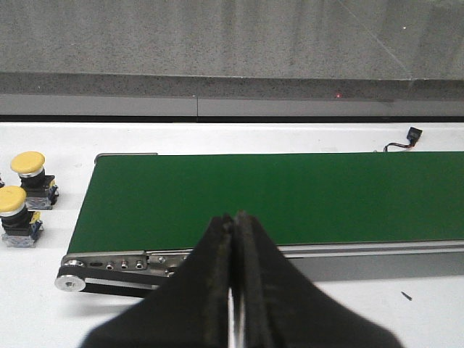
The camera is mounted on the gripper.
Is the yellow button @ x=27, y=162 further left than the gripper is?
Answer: yes
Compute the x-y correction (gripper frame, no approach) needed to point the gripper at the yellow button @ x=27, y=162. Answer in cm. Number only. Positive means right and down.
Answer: -24.4, 8.5
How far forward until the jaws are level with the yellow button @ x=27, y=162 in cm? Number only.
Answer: 31.4
